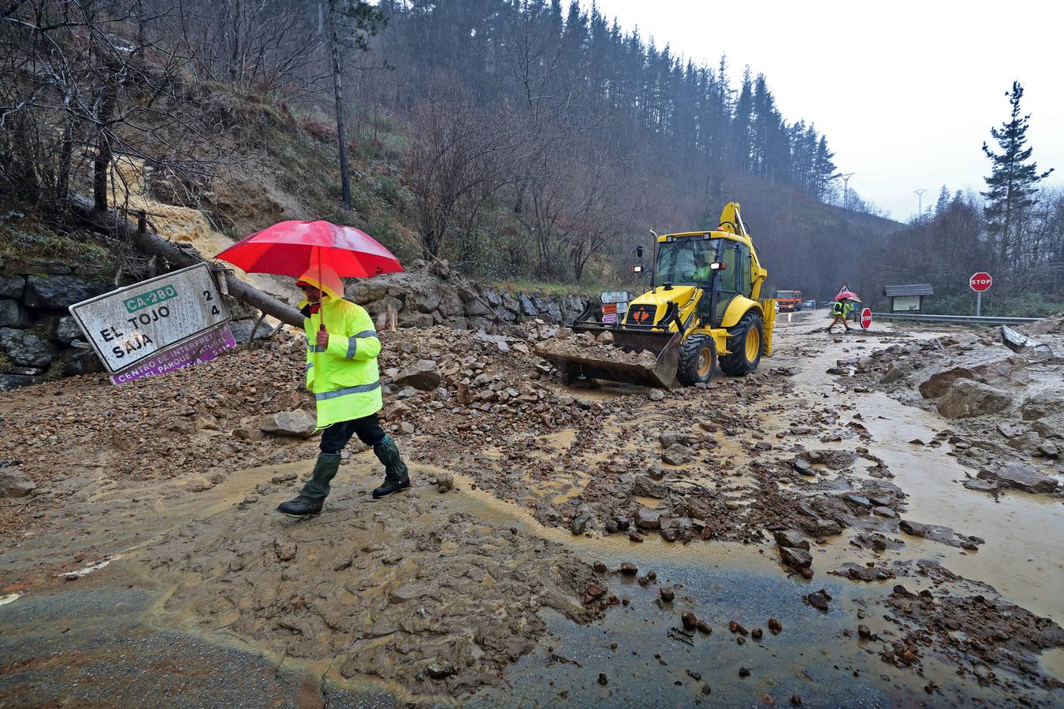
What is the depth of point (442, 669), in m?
2.182
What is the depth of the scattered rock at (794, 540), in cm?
329.1
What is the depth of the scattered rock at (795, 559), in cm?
306.8
